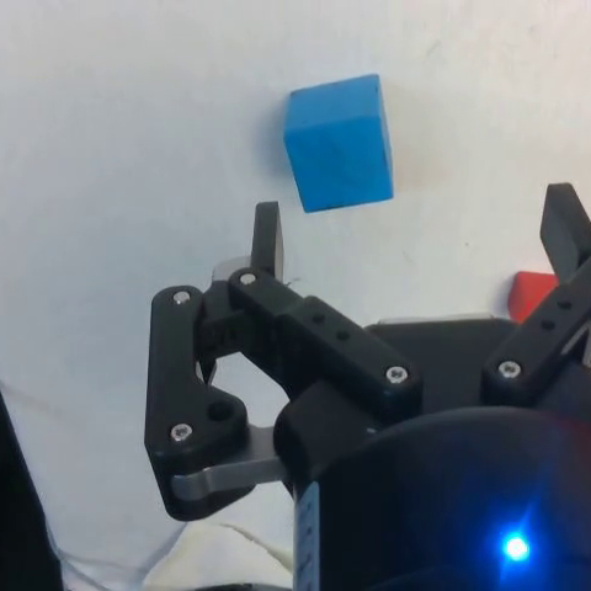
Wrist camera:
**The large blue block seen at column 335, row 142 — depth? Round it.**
15 in

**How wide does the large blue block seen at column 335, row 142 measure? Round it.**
2 in

